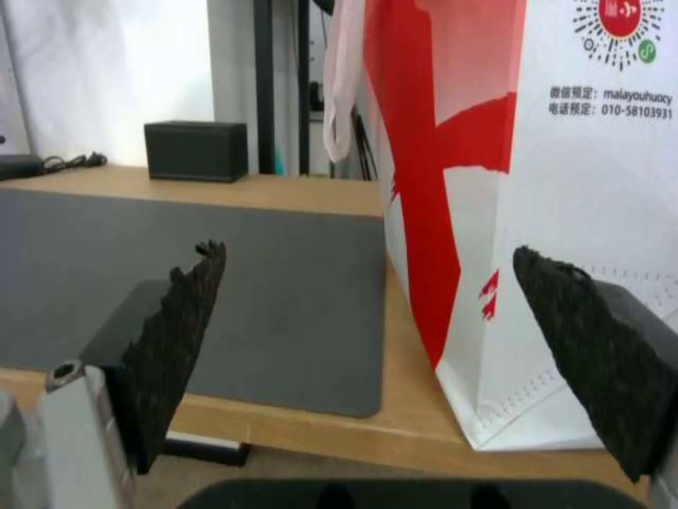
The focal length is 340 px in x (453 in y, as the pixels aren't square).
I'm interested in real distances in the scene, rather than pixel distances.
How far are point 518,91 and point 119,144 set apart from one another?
106.2 cm

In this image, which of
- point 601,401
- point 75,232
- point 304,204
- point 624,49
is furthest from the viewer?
point 304,204

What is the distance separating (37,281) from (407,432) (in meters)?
0.42

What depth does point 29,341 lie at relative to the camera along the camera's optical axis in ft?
1.01

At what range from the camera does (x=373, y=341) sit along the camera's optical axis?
336 millimetres

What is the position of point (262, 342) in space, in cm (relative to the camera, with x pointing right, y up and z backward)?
(-7.3, -5.9, -32.7)

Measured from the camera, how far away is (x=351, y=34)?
25.7cm

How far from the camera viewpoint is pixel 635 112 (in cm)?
18.1

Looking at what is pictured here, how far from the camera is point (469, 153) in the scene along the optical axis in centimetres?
20.2

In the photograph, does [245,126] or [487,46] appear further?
[245,126]

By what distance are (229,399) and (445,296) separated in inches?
6.92

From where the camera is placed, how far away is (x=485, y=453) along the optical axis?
0.25 m

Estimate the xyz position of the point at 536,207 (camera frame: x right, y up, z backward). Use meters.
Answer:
(0.112, 0.022, -0.196)

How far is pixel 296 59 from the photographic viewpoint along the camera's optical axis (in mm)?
1444

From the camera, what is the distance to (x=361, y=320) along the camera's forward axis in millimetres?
364

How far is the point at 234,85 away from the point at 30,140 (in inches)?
23.38

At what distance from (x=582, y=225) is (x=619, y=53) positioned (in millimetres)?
68

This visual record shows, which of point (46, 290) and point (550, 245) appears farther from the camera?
point (46, 290)

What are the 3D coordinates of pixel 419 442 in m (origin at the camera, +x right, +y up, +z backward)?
(0.059, -0.101, -0.255)

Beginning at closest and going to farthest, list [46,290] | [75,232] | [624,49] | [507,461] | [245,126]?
[624,49] → [507,461] → [46,290] → [75,232] → [245,126]

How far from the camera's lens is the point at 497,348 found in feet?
0.74

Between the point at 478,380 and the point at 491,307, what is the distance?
0.04 meters

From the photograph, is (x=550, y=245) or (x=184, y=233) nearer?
(x=550, y=245)
